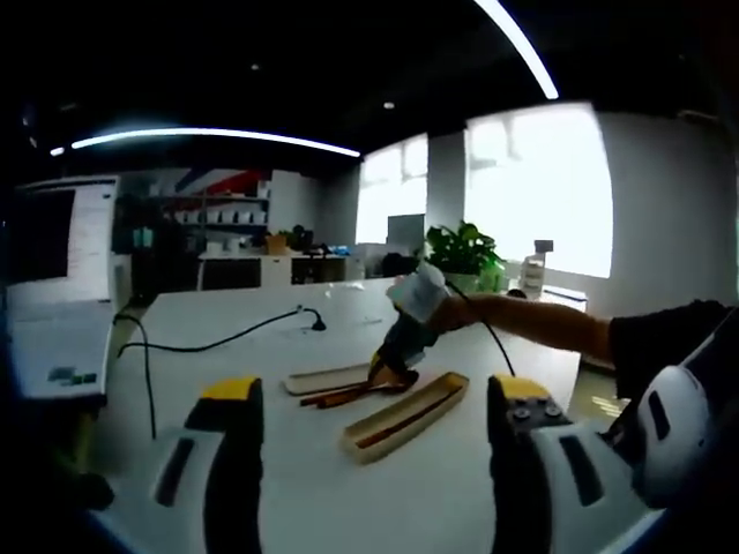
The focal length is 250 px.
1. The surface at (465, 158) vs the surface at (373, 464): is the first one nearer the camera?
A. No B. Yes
A
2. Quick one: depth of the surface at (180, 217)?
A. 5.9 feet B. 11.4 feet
B
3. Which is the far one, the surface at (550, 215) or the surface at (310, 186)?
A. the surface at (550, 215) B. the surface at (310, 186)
B
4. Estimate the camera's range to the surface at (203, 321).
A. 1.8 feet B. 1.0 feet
A
